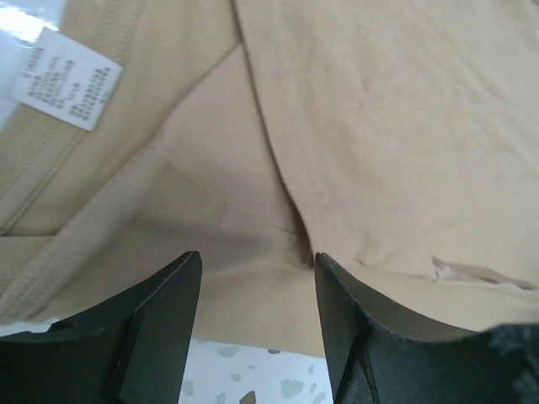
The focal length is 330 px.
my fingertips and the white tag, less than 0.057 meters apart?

no

